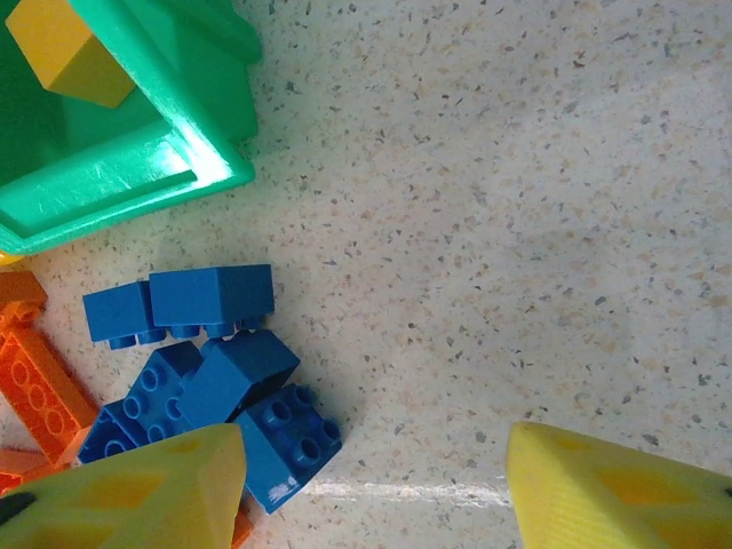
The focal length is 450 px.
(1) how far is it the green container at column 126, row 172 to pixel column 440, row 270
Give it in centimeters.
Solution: approx 11.1 cm
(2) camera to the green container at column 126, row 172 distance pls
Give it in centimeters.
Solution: 14.8 cm, roughly.
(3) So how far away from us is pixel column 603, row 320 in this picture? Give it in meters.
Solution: The camera is 0.135 m from pixel column 603, row 320.
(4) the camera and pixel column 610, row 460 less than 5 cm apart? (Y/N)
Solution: N
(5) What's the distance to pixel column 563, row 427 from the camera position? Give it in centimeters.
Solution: Estimated at 14.2 cm.
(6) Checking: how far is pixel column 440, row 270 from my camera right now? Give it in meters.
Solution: 0.153 m, roughly.
